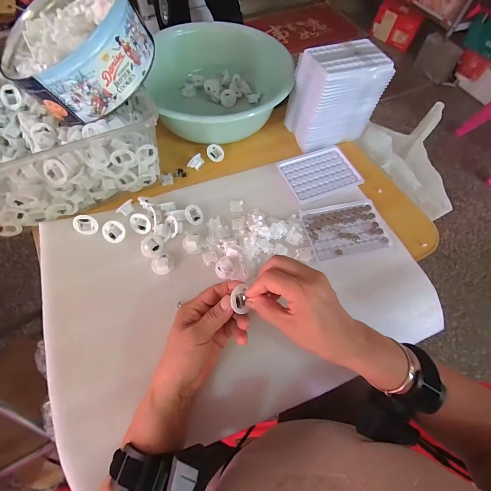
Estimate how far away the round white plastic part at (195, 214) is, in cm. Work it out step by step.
Opposite edges: (194, 204), (194, 225)
True span ≈ 3.3 cm
Apparent span = 225 - 204 = 21 px
Focal length ≈ 260 px
Distance = focal length × true span / apparent span = 260 × 3.3 / 21 = 40.9 cm
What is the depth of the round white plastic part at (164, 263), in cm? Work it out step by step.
Opposite edges: (151, 264), (174, 264)
True span ≈ 3.4 cm
Apparent span = 174 - 151 = 23 px
Distance = focal length × true span / apparent span = 260 × 3.4 / 23 = 38.4 cm
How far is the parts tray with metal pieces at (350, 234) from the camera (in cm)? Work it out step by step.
Opposite edges: (308, 237), (382, 221)
True span ≈ 12.2 cm
Apparent span = √((382 - 308)² + (237 - 221)²) = 76 px
Distance = focal length × true span / apparent span = 260 × 12.2 / 76 = 41.7 cm
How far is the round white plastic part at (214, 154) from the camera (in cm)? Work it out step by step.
Opposite edges: (215, 144), (215, 162)
True span ≈ 3.4 cm
Apparent span = 162 - 144 = 18 px
Distance = focal length × true span / apparent span = 260 × 3.4 / 18 = 49.1 cm
